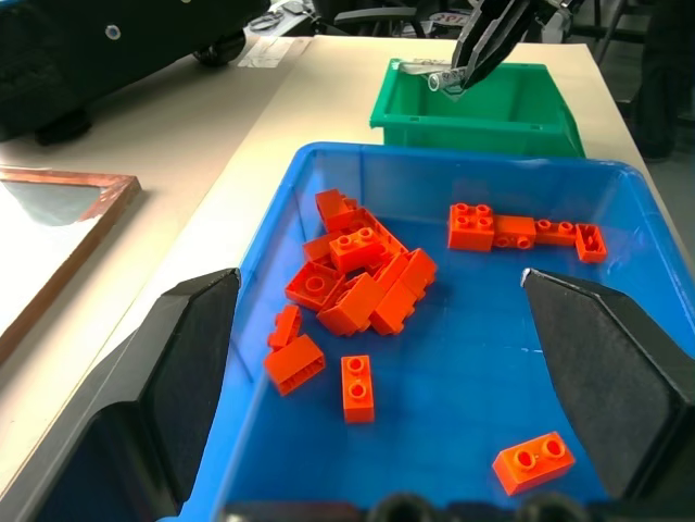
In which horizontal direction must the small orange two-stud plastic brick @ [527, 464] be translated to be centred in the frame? Left.
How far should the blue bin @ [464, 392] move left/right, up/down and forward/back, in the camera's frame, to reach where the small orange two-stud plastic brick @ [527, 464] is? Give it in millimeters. Right: 16mm, down: 19mm and back: 43mm.
